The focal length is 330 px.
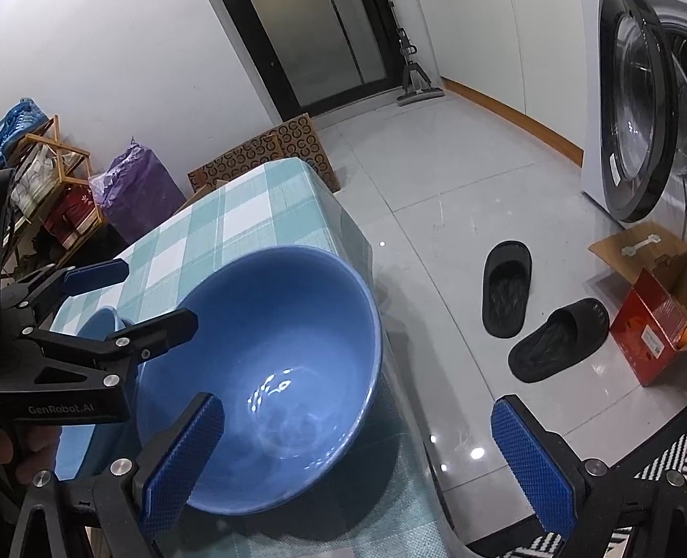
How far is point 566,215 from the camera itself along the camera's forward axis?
32.34 inches

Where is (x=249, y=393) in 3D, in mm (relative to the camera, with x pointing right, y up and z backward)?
(-75, -89, -242)

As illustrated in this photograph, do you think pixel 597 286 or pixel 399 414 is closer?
pixel 399 414

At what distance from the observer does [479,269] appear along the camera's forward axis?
2.650ft

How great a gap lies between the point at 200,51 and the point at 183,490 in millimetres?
1204

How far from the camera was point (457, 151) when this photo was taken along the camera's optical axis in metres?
1.194

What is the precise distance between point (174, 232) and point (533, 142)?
129.3cm

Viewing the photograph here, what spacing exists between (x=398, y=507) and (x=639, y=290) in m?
0.601

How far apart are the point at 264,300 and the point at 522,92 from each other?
52.24 inches

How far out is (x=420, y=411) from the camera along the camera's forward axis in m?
0.633

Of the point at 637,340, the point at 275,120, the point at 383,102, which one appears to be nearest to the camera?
the point at 637,340

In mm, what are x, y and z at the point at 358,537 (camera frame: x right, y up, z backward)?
(8, -163, -163)

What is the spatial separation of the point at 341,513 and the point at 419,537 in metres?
0.054

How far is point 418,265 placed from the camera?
0.885 metres

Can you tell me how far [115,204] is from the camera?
775 mm

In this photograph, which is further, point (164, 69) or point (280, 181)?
point (164, 69)

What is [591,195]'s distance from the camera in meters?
0.788

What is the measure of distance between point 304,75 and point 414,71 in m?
0.601

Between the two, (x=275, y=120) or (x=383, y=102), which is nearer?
(x=275, y=120)

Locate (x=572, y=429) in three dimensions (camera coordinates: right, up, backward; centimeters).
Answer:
(45.2, -28.9, -48.6)

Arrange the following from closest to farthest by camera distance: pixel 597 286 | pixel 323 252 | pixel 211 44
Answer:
pixel 323 252 < pixel 597 286 < pixel 211 44

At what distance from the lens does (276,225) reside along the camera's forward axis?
1.341ft

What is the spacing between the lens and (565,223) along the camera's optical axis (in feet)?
2.632
